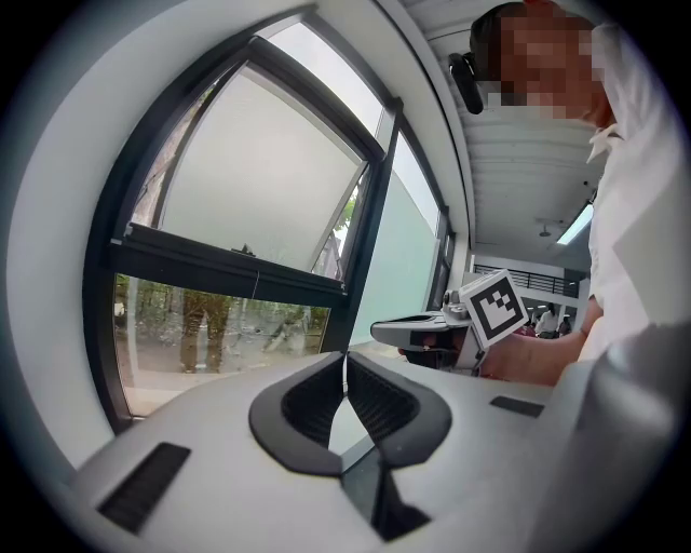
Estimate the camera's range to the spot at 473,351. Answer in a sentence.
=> Measured from the camera, the spot at 473,351 is 0.166 m away.
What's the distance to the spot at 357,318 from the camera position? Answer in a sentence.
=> The image puts the spot at 357,318 at a depth of 1.076 m.
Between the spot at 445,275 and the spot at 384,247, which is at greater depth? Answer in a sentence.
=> Given the spot at 445,275 and the spot at 384,247, the farther one from the lens is the spot at 445,275.
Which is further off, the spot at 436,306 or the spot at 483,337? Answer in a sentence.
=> Of the spot at 436,306 and the spot at 483,337, the one sitting further away is the spot at 436,306.
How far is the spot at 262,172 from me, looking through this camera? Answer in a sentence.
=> Looking through the camera, the spot at 262,172 is about 0.605 m away.
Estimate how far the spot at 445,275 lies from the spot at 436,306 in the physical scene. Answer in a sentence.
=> The segment joining the spot at 436,306 and the spot at 445,275 has a length of 0.602 m.
